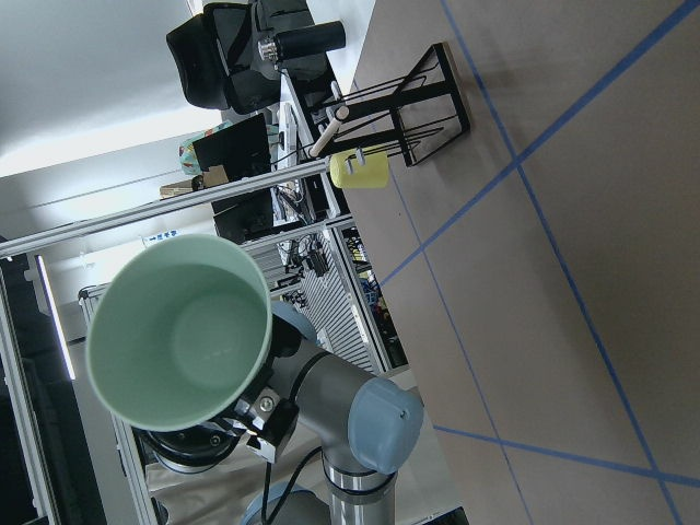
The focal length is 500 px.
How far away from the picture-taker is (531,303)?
706mm

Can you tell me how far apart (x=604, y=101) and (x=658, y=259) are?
0.521ft

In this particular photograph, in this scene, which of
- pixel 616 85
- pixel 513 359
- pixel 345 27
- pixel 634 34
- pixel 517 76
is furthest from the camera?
pixel 345 27

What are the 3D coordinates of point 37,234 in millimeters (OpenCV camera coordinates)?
(-830, -69, 1336)

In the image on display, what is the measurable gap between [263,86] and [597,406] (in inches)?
88.78

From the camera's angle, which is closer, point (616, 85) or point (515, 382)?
point (616, 85)

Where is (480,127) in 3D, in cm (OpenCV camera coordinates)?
(17.8, -18.2, 68.9)

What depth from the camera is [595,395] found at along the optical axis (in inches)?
24.87

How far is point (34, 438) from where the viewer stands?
1146 millimetres

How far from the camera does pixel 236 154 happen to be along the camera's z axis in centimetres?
222.5

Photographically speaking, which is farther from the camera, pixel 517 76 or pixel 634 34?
pixel 517 76

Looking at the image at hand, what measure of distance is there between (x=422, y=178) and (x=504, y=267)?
0.837 ft

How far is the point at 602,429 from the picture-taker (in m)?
0.638

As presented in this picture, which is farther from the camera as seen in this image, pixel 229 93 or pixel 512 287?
pixel 229 93

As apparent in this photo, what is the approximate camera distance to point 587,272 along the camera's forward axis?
1.886 ft

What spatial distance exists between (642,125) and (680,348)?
215mm

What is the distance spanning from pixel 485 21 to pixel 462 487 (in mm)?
1067

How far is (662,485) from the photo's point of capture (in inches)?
22.23

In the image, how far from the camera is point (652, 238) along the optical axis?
474mm

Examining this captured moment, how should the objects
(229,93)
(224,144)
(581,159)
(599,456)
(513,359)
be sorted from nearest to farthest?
(581,159) → (599,456) → (513,359) → (224,144) → (229,93)

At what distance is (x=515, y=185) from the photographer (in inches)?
25.76

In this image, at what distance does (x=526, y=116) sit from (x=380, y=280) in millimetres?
838

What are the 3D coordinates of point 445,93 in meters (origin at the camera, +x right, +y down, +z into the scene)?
(0.135, -0.237, 0.716)
